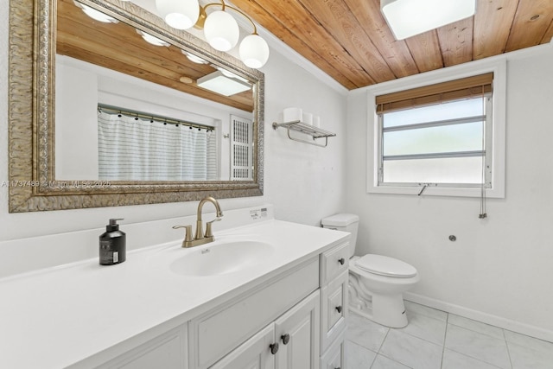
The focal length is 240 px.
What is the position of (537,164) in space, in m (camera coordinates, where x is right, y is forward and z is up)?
(1.90, 1.71, 0.14)

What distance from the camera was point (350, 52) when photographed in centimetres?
178

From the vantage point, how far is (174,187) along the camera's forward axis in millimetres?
1089

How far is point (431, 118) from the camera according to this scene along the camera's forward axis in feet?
7.22

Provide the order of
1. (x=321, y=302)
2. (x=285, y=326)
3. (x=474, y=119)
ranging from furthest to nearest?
(x=474, y=119)
(x=321, y=302)
(x=285, y=326)

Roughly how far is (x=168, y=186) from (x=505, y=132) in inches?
95.0

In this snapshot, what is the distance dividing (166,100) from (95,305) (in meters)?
0.87

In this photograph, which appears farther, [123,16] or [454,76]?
[454,76]

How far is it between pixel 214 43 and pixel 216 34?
0.16 ft

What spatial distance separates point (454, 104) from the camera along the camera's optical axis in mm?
2094

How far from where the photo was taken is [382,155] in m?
2.47

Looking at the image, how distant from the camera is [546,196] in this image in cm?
168

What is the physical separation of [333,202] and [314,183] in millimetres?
420

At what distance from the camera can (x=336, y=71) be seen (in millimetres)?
2096

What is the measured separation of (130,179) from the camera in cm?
97

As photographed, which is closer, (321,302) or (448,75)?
(321,302)

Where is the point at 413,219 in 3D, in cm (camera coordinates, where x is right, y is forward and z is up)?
(128, 220, -33)

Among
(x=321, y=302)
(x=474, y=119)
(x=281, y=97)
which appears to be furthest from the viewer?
(x=474, y=119)

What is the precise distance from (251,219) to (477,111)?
2.10m

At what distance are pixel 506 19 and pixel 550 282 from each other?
71.1 inches

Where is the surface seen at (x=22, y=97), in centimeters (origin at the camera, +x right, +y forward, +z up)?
(-78, 72, 27)

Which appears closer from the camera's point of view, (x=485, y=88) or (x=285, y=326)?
(x=285, y=326)

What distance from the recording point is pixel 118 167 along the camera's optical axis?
935 millimetres
